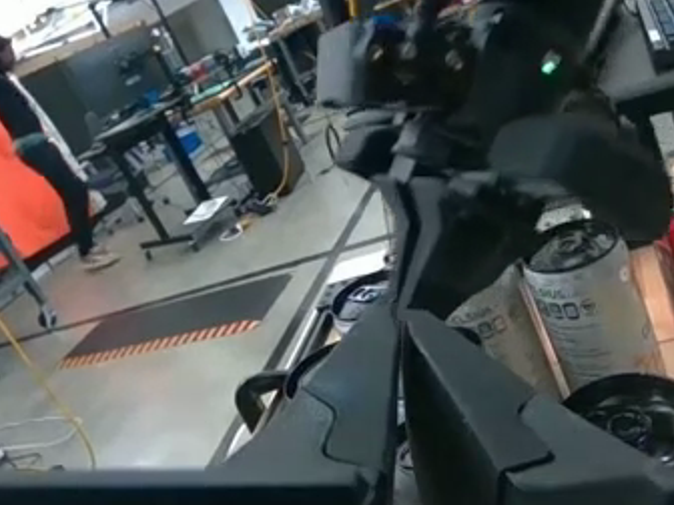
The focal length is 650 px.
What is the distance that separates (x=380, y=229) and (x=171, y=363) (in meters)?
1.219

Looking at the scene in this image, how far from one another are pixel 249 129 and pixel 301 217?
82.4 centimetres

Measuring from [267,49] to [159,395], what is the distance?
119.13 inches

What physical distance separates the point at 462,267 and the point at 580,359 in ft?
0.387

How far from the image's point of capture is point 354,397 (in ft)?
0.239

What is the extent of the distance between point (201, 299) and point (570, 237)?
130.57 inches

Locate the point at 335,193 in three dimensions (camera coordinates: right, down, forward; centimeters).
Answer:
(-0.7, -38.5, 419.7)

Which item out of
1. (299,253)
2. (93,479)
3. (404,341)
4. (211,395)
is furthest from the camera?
(299,253)

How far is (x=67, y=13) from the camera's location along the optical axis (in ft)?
16.020

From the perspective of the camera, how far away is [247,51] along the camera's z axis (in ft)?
16.309

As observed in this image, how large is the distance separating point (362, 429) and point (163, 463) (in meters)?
2.485

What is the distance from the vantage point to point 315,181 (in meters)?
4.602

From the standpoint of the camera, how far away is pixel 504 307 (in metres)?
0.367

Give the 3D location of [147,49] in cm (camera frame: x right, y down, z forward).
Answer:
(-124.8, -134.1, 421.4)

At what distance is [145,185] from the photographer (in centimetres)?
464.6

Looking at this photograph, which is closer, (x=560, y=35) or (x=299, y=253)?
(x=560, y=35)

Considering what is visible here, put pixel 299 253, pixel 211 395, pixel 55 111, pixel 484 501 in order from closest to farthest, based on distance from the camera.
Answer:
1. pixel 484 501
2. pixel 211 395
3. pixel 299 253
4. pixel 55 111

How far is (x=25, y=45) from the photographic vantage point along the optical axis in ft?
15.811

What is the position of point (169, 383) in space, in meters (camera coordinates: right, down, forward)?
(-0.732, 0.572, 2.870)

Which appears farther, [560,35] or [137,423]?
[137,423]

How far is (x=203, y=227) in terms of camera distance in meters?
4.393

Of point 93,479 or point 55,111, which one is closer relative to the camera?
point 93,479

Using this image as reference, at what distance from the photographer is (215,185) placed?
513.0 centimetres
